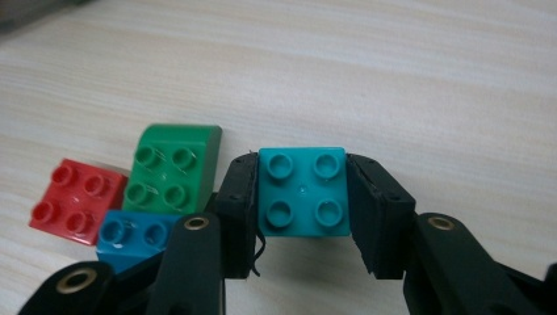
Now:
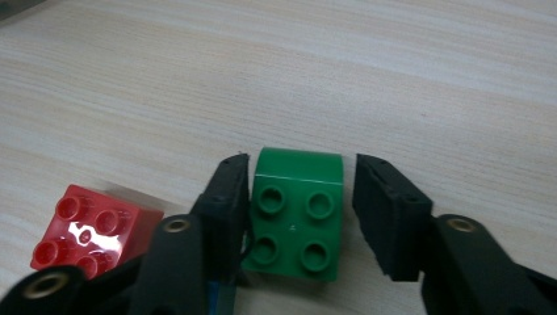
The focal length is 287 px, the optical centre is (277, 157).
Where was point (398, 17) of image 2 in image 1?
[342, 19]
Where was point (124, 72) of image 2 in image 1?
[112, 72]
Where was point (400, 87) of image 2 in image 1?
[343, 74]
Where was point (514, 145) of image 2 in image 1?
[437, 115]
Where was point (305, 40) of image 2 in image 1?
[265, 40]
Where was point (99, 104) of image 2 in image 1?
[90, 99]
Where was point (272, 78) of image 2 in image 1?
[237, 71]
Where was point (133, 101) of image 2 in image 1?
[120, 95]
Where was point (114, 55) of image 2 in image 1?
[105, 59]
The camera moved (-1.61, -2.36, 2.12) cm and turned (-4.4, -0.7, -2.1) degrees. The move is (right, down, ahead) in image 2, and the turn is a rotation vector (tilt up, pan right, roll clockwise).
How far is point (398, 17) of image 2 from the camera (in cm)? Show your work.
Same point in image 1: (342, 19)
Lens distortion: small
Without the rotation = (342, 19) rotated by (4.4, 0.7, 2.1) degrees = (354, -7)
Parallax in x = 354 − 398 = -44 px
Pixels from centre = 354 − 277 = 77 px
Depth = (focal length × move right − pixels from centre × move ahead) / parallax = (287 × (-1.61) − 77 × 2.12) / (-44) = (-462.07 − 163.24) / (-44) = -625.31 / (-44) = 14.2 cm
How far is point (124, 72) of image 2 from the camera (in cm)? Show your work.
Same point in image 1: (112, 72)
Lens distortion: small
Without the rotation = (112, 72) rotated by (4.4, 0.7, 2.1) degrees = (116, 42)
Parallax in y = 42 − 72 = -30 px
Pixels from centre = 42 − 157 = -115 px
Depth = (focal length × move down − pixels from centre × move ahead) / parallax = (287 × (-2.36) − (-115) × 2.12) / (-30) = (-677.32 − (-243.8)) / (-30) = -433.52 / (-30) = 14.5 cm
